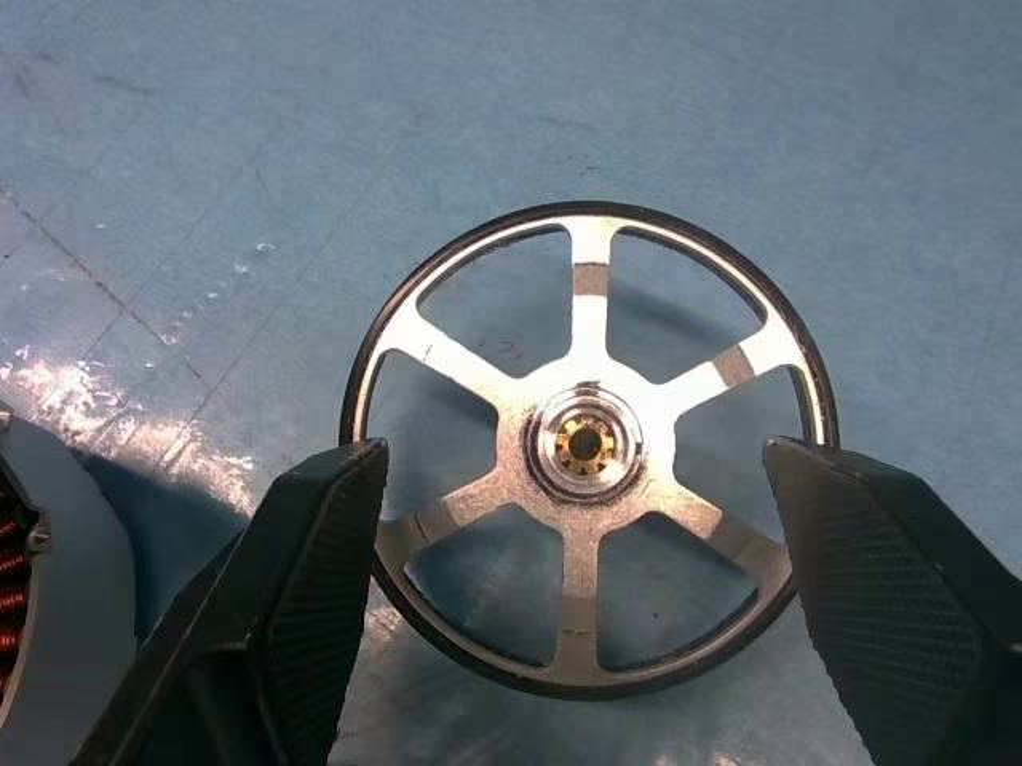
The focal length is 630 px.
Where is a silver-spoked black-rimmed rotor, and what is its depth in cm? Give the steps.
Pixel: (583, 423)
Edge pixels: (513, 685), (650, 211)
Apparent size = sqrt((650 - 513)^2 + (685 - 211)^2) = 493 px
True size: about 8.7 cm
Depth = focal length * true size / apparent size = 630 * 8.7 / 493 = 11.1 cm
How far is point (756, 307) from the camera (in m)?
0.107
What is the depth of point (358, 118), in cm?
17.7
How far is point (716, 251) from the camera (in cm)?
10.7
